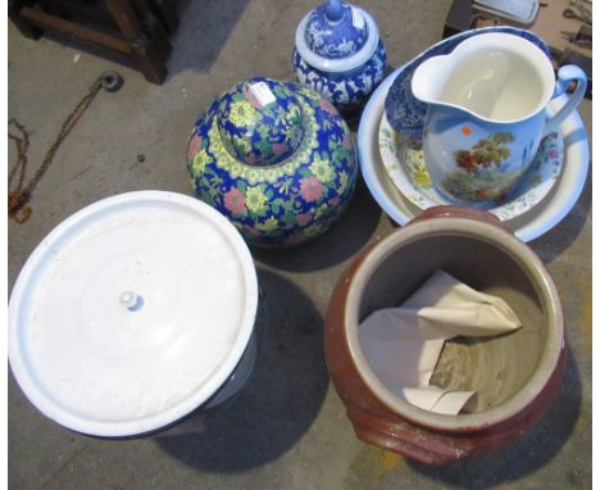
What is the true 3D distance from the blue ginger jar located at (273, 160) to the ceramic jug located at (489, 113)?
approximately 31cm
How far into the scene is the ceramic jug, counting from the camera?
approximately 119cm
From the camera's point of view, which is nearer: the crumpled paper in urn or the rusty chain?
the crumpled paper in urn
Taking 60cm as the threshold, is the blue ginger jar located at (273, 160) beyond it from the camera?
yes
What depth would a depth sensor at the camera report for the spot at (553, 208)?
approximately 119cm
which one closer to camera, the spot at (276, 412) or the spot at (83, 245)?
the spot at (83, 245)
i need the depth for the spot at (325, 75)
approximately 129cm
